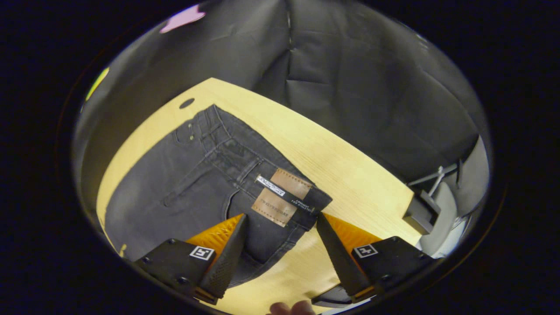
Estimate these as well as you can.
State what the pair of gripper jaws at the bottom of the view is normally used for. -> They are used for grasping and holding objects.
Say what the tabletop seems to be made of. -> It seems to be made of light-coloured wood or a wood-look laminate.
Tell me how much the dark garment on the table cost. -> I can't tell its price from a photo.
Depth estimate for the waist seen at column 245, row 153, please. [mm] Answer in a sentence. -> The camera sees the waist seen at column 245, row 153 at a depth of 177mm.
